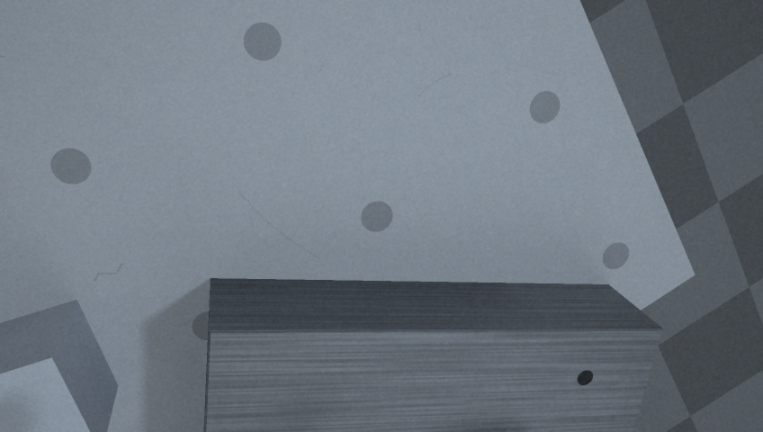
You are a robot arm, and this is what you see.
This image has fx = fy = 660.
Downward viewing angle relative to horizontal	66°
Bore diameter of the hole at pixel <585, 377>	0.5cm
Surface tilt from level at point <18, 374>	0°
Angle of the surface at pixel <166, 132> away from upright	90°
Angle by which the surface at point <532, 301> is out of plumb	0°
